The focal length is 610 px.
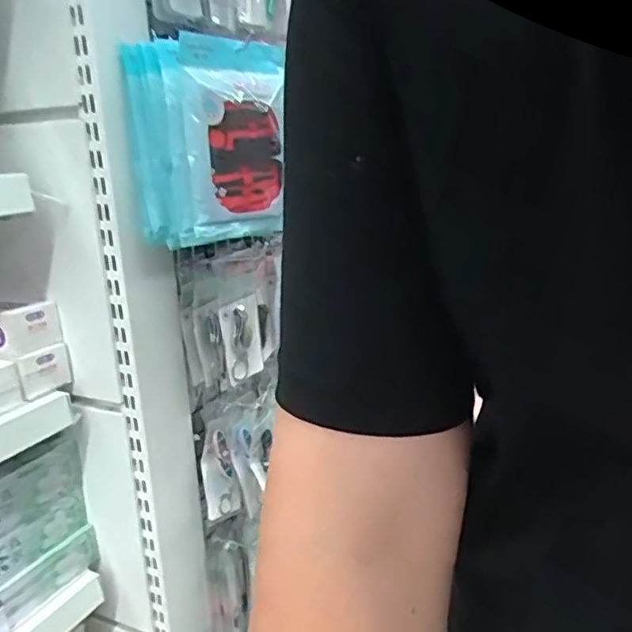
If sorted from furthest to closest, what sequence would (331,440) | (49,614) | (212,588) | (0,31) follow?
(212,588)
(49,614)
(0,31)
(331,440)

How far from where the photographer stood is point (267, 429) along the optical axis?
28.22 inches

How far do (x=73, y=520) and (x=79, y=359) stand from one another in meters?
0.189

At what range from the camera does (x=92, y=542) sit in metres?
0.708

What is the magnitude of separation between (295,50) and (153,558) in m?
0.598

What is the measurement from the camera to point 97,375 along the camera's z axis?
68.2 cm

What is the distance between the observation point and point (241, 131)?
613mm

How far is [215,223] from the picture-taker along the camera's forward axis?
0.603 metres

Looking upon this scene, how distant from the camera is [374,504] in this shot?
256mm

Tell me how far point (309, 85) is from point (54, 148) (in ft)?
1.346

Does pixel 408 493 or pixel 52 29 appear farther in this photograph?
pixel 52 29

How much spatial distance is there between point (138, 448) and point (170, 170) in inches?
11.68

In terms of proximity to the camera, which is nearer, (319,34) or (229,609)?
(319,34)

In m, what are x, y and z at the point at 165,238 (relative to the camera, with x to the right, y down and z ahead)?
(-0.150, -0.077, 0.607)

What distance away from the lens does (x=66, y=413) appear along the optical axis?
63.8cm

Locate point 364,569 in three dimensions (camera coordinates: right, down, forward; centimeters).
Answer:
(2.0, 10.6, 25.5)

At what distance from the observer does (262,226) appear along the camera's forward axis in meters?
0.656

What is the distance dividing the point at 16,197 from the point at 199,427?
1.083 ft

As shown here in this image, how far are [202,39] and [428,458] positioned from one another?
1.506ft

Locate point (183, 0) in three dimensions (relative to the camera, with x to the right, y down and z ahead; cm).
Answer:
(-13.0, -30.8, 59.6)

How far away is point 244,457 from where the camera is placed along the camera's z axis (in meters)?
0.726

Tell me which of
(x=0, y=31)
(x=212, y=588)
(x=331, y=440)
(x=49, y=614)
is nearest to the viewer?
(x=331, y=440)
